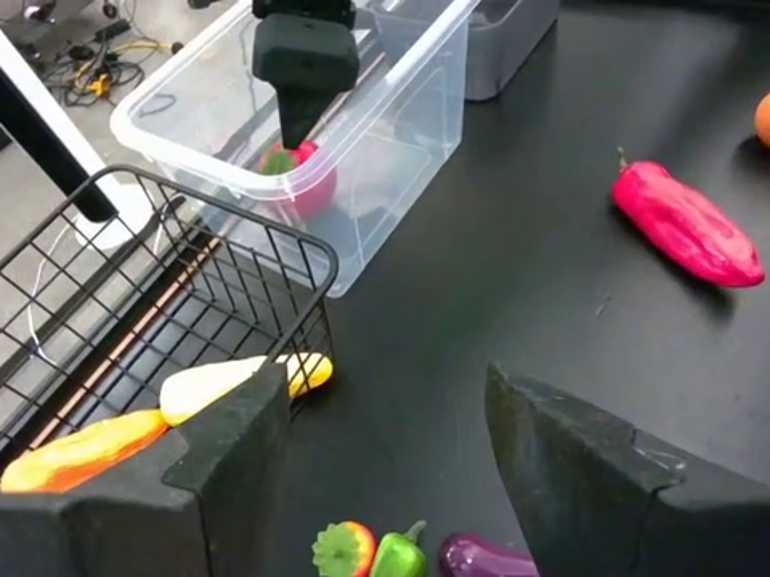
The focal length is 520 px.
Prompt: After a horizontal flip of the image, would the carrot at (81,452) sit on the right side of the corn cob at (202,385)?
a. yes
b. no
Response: a

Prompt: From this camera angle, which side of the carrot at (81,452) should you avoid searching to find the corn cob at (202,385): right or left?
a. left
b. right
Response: a

